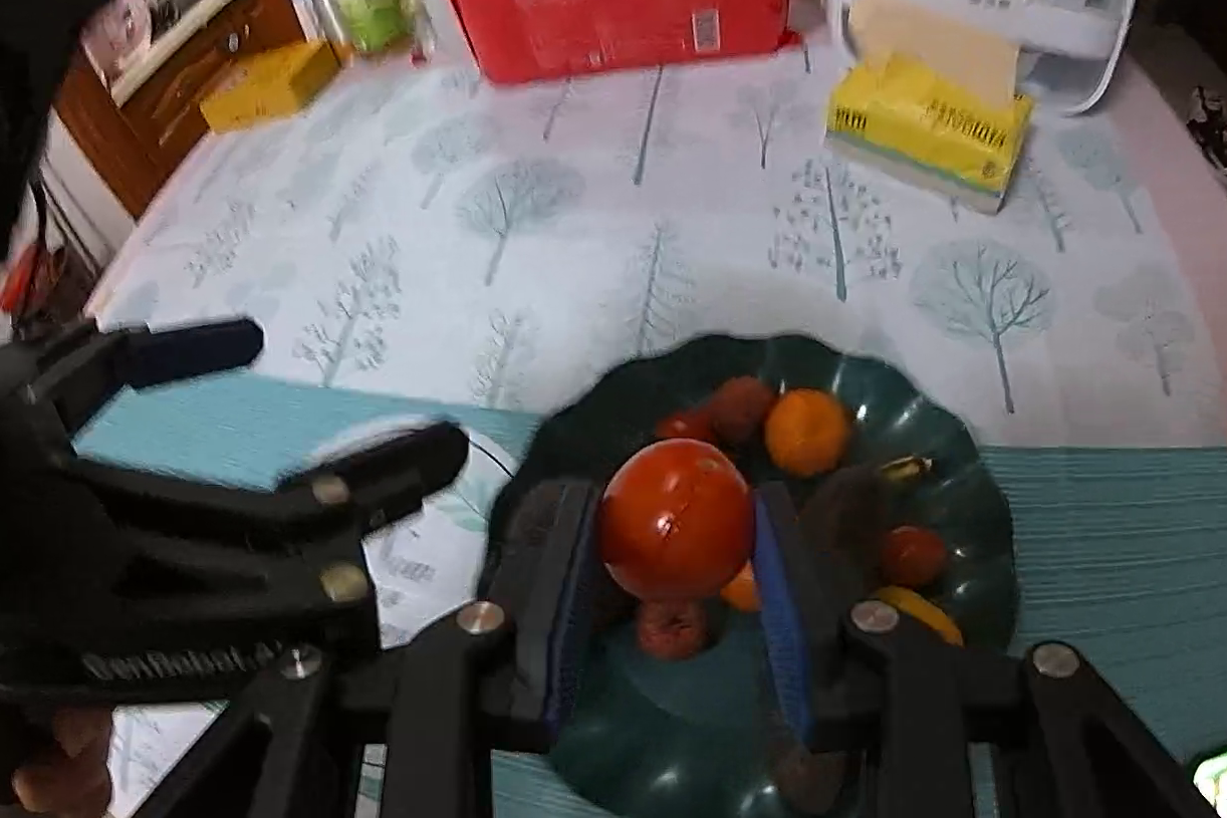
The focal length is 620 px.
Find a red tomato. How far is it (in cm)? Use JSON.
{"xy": [674, 512], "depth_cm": 10.9}
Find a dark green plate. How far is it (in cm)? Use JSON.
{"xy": [663, 744], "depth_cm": 21.7}
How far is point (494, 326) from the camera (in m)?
0.362
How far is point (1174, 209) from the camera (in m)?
0.356
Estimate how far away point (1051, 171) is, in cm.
38.9
